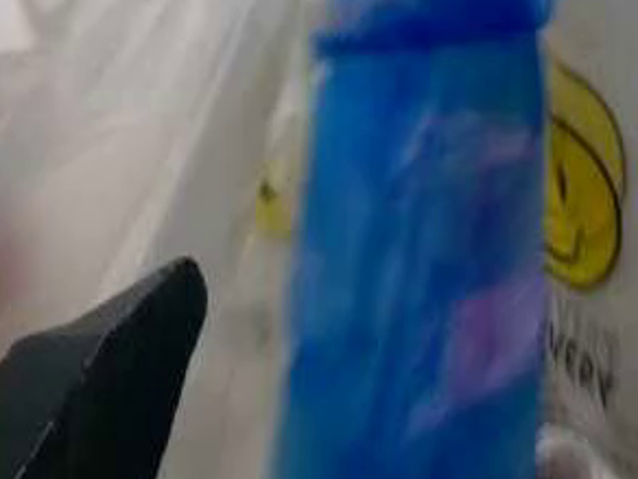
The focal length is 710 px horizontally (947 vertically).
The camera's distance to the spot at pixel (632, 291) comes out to 9 inches.
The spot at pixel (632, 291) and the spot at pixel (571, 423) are 3 inches apart.
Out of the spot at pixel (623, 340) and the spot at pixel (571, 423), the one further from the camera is the spot at pixel (571, 423).
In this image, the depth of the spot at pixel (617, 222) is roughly 9 inches.
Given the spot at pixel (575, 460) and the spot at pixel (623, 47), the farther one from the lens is the spot at pixel (575, 460).
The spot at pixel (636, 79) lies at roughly 8 inches from the camera.
